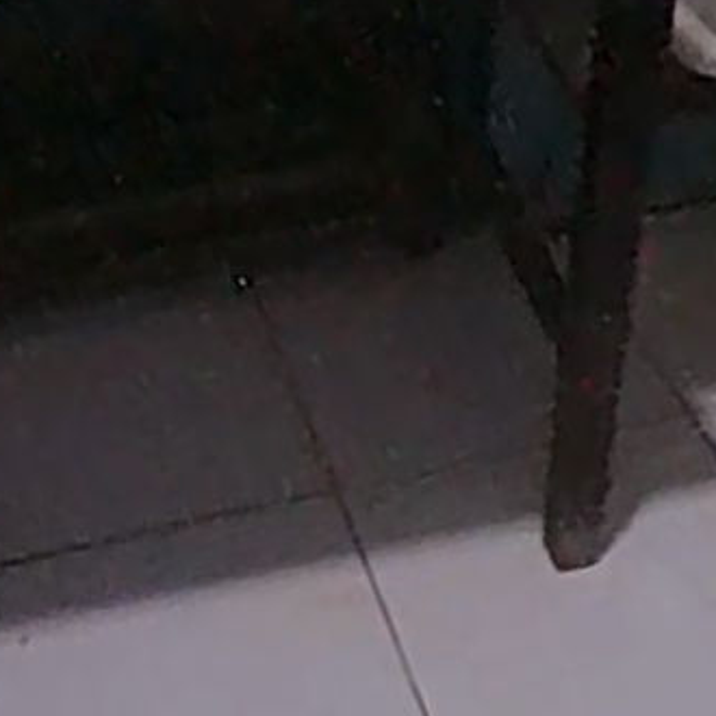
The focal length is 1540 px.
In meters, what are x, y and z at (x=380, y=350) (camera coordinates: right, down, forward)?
(0.022, -0.008, 1.543)

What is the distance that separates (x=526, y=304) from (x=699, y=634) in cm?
36.6

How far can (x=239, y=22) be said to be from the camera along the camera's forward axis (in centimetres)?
112.0

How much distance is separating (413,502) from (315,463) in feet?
0.40

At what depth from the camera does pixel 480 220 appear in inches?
56.80

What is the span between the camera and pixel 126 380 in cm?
149.4

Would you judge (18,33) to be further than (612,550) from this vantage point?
No

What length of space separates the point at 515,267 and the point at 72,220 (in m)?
0.43

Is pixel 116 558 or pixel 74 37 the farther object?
pixel 116 558

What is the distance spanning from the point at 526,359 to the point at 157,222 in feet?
1.41

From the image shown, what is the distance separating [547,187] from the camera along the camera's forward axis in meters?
1.42

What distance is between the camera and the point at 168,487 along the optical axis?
1.57 meters

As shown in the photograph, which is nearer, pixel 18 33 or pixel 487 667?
pixel 18 33

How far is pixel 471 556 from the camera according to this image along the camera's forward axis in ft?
5.36

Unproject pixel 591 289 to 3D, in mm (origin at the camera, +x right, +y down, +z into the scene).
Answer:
(219, -65, 1481)

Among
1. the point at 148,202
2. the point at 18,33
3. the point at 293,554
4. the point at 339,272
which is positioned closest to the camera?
the point at 18,33

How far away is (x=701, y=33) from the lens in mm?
1336

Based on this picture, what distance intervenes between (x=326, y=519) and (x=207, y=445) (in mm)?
160

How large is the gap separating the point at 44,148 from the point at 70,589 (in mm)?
543

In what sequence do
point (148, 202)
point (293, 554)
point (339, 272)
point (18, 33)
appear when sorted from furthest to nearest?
point (293, 554) > point (339, 272) > point (148, 202) > point (18, 33)

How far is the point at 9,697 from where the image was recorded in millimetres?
1524

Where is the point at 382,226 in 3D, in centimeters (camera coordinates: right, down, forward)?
(2.3, -12.1, 143.2)

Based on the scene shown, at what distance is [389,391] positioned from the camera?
1578 millimetres
